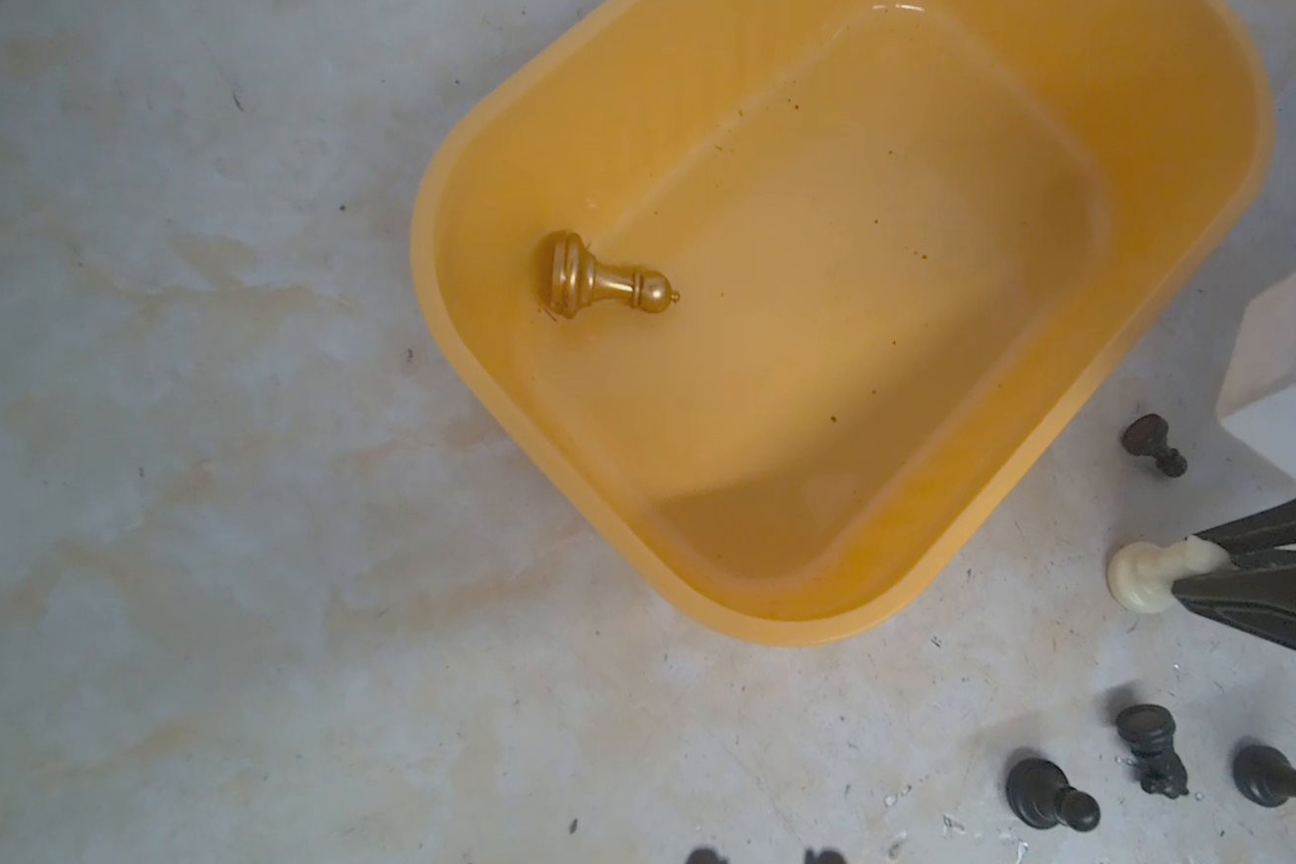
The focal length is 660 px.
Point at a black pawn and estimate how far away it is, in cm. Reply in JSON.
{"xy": [1042, 794], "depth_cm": 21.2}
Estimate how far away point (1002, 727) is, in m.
0.23
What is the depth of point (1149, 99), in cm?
22.9
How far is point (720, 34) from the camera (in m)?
0.22
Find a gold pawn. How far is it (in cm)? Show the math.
Pixel: (583, 282)
Edges: (550, 275), (662, 275)
Size in the image = 662 − 550 = 112 px
Actual size ≈ 3.7 cm
Depth = focal length × actual size / size in the image = 660 × 3.7 / 112 = 21.8 cm
